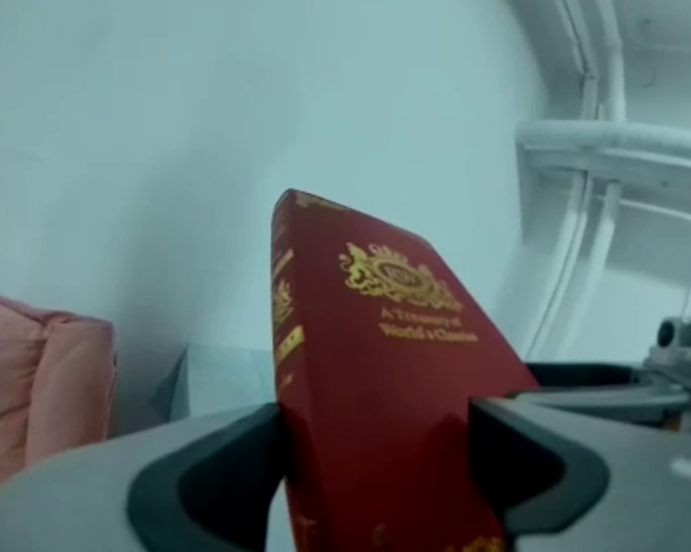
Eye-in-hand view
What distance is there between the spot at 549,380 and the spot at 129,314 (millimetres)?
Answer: 728 millimetres
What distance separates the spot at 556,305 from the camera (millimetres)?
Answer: It's about 1092 millimetres away.
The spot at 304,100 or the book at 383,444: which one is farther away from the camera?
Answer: The more distant is the spot at 304,100.
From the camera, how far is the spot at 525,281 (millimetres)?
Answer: Somewhere near 1422 millimetres.
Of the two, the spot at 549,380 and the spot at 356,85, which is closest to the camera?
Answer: Looks like the spot at 549,380.
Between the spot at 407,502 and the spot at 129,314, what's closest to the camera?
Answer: Going with the spot at 407,502.
